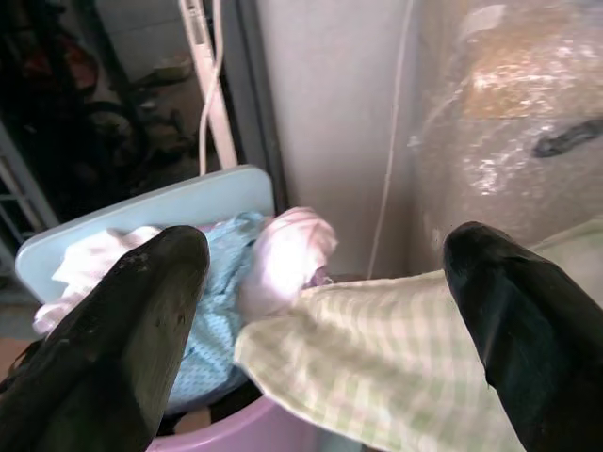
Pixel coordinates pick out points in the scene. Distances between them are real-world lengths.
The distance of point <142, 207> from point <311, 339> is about 34.3 centimeters.
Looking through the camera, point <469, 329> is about 9.1 centimeters away.
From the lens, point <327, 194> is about 102.1 centimeters away.
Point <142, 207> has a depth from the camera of 56.4 centimeters.
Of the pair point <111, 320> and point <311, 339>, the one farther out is point <311, 339>.
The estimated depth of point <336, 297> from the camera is 38.3 centimeters.
